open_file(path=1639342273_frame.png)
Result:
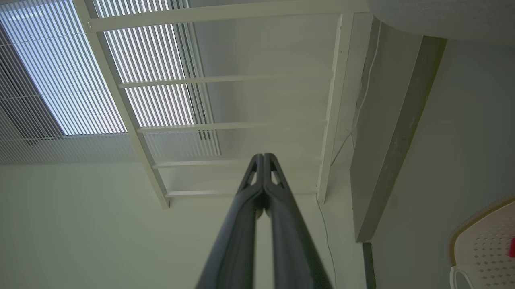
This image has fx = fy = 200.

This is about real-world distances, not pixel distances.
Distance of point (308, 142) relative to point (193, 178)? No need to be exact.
Around 650 millimetres
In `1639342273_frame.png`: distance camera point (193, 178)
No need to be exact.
Around 1080 millimetres
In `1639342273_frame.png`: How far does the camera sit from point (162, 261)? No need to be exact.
Around 1010 millimetres
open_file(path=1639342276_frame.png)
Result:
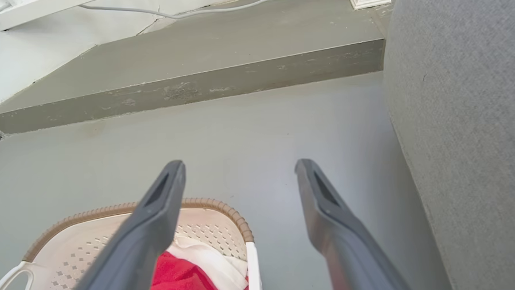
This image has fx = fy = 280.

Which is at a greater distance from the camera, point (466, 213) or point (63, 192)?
Point (63, 192)
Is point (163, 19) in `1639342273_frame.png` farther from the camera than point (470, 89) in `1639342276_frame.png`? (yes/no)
Yes
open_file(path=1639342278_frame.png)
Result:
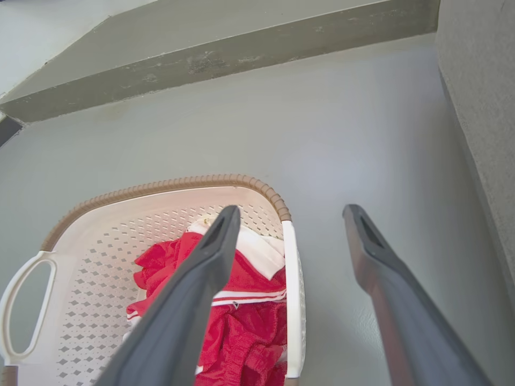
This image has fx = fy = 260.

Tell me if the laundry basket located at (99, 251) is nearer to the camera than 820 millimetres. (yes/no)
Yes
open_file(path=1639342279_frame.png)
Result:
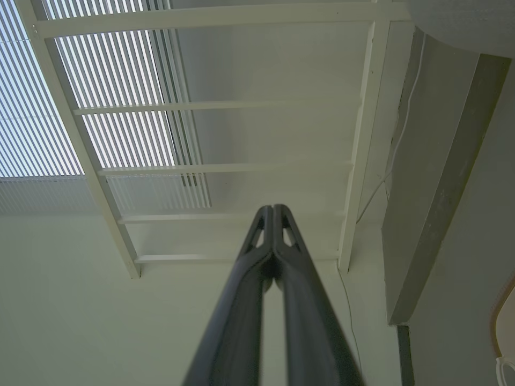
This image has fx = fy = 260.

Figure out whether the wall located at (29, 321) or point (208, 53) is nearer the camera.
Point (208, 53)
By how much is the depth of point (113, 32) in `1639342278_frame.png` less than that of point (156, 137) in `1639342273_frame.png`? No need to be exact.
304 millimetres
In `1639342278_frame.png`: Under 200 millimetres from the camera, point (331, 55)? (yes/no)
No
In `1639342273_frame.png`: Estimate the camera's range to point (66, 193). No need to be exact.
Around 1177 millimetres
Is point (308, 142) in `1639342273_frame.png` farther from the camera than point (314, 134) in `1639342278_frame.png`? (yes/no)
Yes
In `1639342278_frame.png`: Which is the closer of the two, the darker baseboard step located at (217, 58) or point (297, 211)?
Point (297, 211)
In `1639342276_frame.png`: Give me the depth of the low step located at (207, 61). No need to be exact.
Around 604 millimetres
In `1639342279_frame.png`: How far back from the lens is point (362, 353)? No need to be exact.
Around 971 millimetres
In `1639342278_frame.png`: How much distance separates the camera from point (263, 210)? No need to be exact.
Around 278 millimetres
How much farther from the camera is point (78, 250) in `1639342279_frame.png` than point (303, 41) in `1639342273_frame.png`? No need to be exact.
380 millimetres
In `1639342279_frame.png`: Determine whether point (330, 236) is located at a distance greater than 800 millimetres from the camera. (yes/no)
Yes
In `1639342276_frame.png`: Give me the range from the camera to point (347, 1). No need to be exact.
Around 630 millimetres
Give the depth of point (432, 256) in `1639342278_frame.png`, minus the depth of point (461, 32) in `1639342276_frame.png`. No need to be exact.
71 millimetres
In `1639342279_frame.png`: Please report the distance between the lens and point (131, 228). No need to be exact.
Around 1078 millimetres
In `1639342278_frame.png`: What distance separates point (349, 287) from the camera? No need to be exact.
Around 301 millimetres
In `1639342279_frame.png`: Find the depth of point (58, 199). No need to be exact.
Around 1186 millimetres
